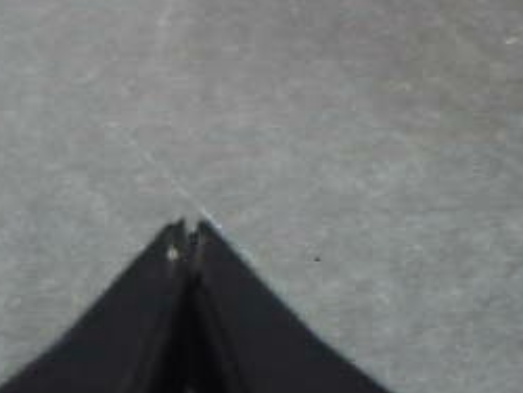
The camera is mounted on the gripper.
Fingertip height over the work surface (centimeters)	11
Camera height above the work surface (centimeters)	21
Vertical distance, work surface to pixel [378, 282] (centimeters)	0
